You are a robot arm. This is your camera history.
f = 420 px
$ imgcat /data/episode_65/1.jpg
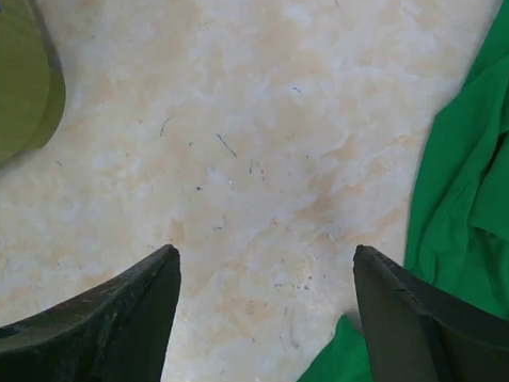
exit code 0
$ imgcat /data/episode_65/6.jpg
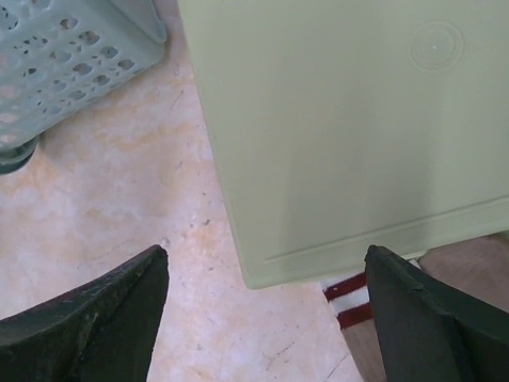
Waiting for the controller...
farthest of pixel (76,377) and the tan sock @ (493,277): the tan sock @ (493,277)
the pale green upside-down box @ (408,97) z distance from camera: 20.7 cm
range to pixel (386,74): 21.2 cm
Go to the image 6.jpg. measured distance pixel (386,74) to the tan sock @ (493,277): 15.2 cm
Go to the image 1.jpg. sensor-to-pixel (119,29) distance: 35.6 cm
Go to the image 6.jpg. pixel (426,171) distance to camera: 20.1 cm
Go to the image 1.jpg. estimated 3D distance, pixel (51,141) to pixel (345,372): 29.9 cm
